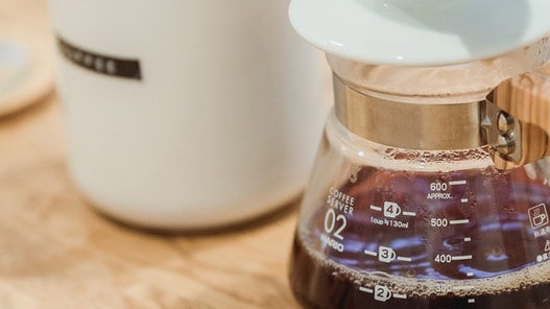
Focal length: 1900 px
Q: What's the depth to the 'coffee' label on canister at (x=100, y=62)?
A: I'd estimate 79.2 cm.
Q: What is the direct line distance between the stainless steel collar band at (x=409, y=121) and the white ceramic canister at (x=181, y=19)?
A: The distance is about 12.3 cm.
